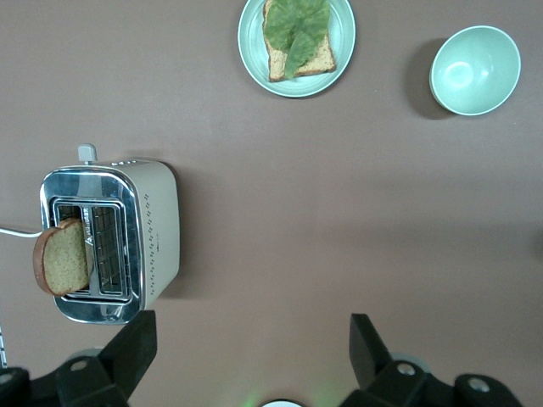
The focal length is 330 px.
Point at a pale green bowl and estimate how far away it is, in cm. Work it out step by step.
Pixel: (476, 67)
Opposite edges: (446, 41), (505, 100)
Span in pixels = sqrt((505 - 446)**2 + (100 - 41)**2) = 83 px
Real span ~ 13.5 cm
Depth = focal length * real span / span in pixels = 330 * 13.5 / 83 = 53.7 cm
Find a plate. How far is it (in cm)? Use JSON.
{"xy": [342, 30], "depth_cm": 55.8}
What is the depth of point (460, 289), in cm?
64.4
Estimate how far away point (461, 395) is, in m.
0.093
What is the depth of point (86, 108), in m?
0.626
